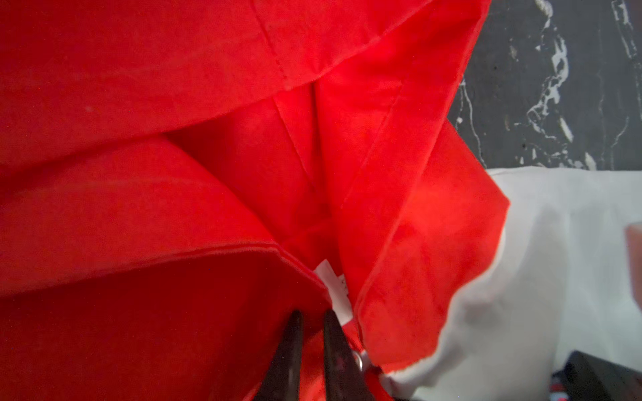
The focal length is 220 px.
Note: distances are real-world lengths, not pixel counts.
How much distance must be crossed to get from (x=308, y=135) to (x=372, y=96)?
0.028 meters

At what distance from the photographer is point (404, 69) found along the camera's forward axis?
84mm

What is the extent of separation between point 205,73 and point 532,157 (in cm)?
17.4

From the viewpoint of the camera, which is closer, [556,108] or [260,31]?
[260,31]

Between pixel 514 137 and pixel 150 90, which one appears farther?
pixel 514 137

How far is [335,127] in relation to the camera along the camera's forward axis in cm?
8.6

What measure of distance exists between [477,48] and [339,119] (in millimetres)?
97

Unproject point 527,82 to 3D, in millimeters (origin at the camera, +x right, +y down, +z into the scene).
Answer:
(124, -62, 131)

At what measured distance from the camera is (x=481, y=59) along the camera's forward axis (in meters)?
0.121

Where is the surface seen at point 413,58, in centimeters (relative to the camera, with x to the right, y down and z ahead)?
(3.7, -4.8, 8.3)

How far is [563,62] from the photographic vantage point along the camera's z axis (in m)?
0.140

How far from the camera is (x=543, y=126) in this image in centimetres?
13.5

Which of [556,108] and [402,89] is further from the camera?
[556,108]

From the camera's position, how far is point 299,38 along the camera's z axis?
0.222ft

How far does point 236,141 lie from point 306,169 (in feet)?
0.091

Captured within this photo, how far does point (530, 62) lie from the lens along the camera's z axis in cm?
13.1

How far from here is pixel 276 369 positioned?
0.065 m

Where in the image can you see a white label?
(333, 284)
